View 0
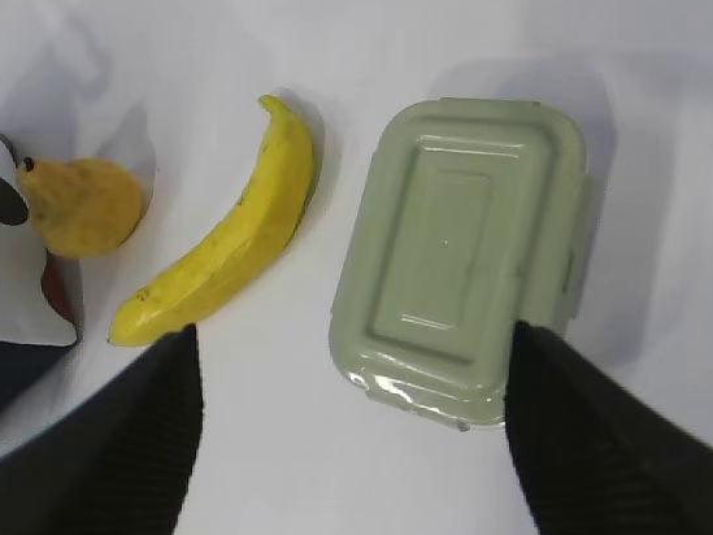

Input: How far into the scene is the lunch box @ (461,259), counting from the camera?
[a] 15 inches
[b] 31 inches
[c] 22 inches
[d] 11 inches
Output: d
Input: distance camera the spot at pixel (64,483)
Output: 3 inches
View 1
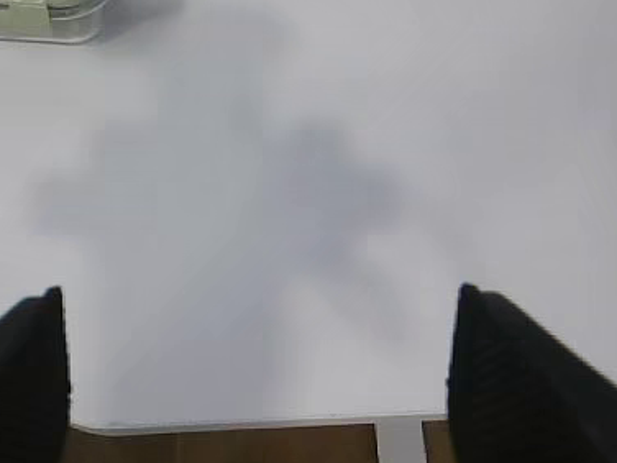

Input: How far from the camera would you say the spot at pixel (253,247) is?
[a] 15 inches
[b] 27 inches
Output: a
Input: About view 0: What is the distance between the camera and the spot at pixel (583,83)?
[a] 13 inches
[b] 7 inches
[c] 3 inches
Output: a
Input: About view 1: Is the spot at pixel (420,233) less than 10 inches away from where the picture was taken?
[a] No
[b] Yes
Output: a
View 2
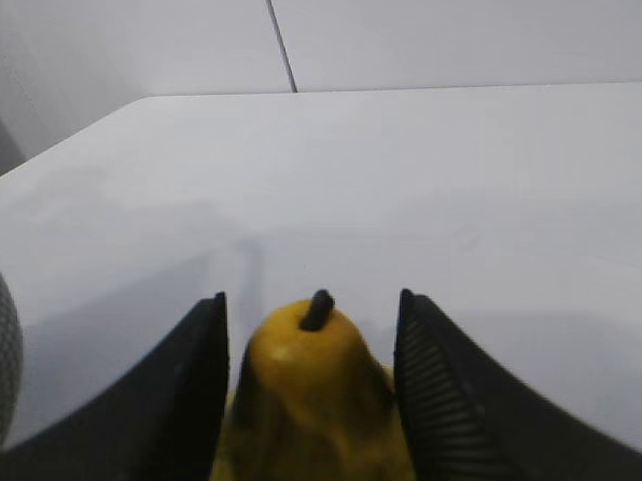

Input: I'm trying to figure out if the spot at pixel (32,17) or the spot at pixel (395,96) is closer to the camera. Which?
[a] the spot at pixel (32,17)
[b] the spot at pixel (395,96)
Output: b
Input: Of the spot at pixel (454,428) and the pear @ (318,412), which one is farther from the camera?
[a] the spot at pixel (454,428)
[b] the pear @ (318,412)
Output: b
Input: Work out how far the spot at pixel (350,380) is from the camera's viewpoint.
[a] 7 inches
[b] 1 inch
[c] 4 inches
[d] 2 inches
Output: c
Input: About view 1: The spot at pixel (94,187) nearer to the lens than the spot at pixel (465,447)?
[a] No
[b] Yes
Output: a
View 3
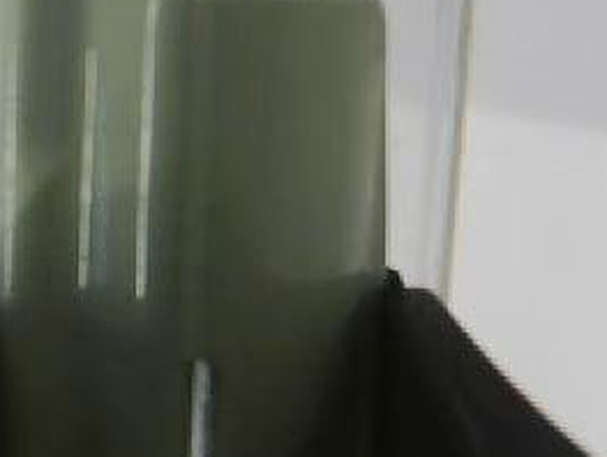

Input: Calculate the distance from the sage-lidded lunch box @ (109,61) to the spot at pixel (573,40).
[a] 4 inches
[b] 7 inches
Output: b
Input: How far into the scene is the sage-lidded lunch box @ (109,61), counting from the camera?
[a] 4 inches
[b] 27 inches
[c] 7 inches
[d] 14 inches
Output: a
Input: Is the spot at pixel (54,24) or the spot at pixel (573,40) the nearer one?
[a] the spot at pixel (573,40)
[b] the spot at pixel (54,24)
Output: b
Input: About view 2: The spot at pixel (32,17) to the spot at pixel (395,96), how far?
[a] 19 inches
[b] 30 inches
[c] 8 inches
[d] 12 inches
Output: a
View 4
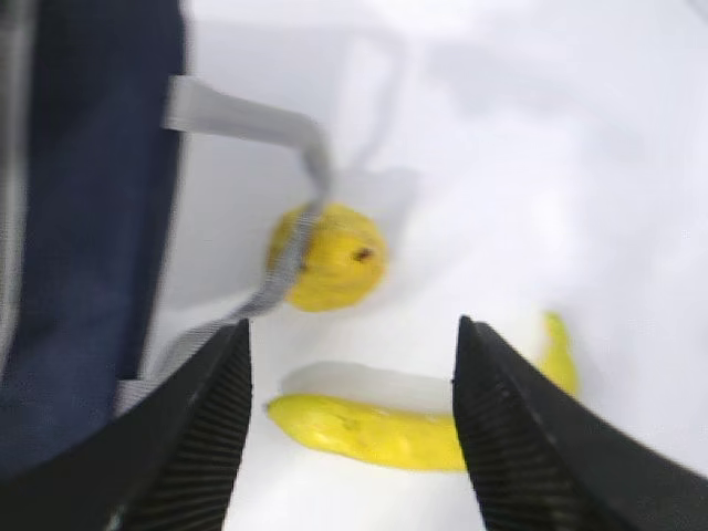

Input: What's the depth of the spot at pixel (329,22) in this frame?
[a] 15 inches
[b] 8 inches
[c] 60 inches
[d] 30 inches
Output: a
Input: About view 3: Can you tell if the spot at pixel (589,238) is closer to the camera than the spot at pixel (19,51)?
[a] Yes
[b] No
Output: b
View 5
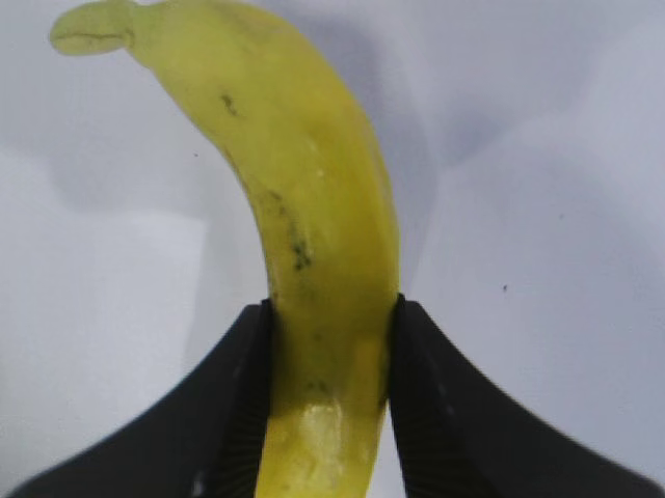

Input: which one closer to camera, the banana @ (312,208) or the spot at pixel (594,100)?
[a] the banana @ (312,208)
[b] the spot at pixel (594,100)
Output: a
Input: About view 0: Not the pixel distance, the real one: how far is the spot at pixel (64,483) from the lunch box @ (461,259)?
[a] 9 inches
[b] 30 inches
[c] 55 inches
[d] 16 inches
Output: a
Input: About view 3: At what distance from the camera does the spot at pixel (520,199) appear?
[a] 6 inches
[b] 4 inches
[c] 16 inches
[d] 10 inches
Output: d
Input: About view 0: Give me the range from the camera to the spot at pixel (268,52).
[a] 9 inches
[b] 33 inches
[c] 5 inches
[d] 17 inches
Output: d
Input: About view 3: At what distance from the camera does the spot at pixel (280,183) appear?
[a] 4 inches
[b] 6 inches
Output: a
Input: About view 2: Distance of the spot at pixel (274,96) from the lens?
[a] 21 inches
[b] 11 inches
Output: a
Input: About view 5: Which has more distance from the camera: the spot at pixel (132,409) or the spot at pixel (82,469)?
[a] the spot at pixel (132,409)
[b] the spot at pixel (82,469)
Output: a
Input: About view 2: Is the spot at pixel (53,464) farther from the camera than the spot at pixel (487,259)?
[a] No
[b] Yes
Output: a
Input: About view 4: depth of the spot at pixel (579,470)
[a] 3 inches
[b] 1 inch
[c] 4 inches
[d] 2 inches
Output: a
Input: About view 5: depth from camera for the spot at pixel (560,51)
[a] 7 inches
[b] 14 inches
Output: a
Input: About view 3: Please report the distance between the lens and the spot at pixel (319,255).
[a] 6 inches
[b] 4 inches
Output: b
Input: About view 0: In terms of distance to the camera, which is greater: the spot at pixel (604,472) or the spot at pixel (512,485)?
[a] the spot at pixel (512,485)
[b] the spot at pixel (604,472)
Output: a
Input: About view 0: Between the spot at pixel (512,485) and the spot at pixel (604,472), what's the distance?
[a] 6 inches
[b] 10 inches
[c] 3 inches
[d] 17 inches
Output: b
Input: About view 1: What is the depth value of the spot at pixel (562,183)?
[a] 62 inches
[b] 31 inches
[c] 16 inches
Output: c
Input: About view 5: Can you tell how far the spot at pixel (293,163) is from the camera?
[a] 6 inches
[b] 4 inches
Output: b
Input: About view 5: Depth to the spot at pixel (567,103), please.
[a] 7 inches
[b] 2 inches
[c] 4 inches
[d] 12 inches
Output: a
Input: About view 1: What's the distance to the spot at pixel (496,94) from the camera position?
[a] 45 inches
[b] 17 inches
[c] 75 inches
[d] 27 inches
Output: b
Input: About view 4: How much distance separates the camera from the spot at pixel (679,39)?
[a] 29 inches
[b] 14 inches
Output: b
